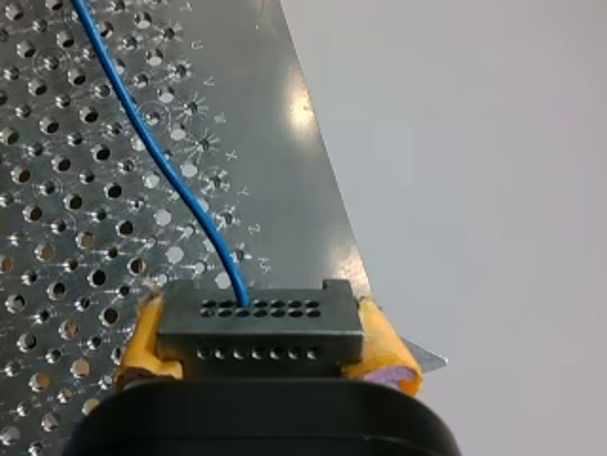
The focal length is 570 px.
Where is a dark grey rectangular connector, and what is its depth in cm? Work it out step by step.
Pixel: (291, 337)
Opposite edges: (160, 330), (361, 327)
Size in pixels = sqrt((361 - 160)^2 + (330 - 327)^2) = 201 px
Actual size ≈ 3.7 cm
Distance from the camera = focal length * actual size / size in pixels = 570 * 3.7 / 201 = 10.5 cm
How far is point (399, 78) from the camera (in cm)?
31.9
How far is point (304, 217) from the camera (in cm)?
29.7
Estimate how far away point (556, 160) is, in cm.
32.7
